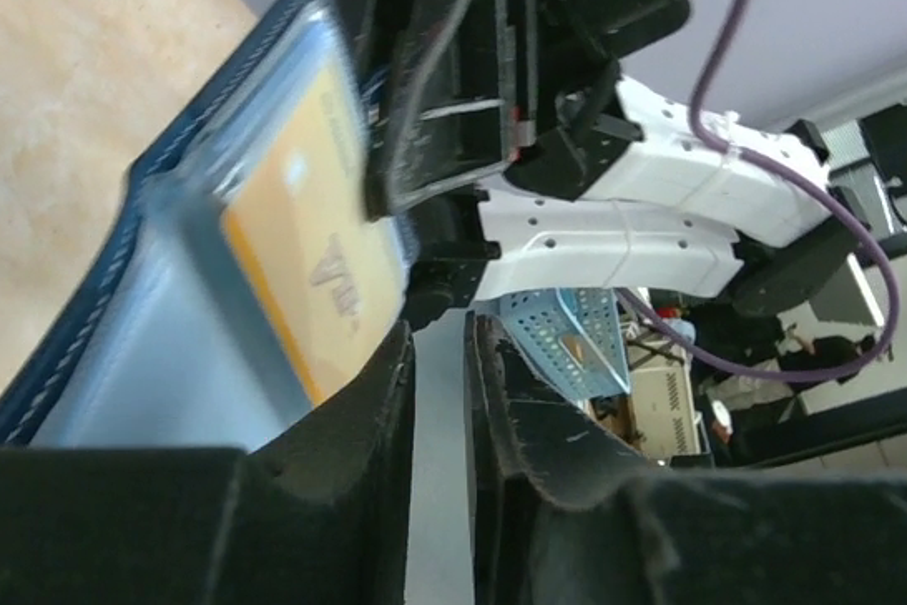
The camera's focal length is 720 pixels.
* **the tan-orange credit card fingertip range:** 4 centimetres
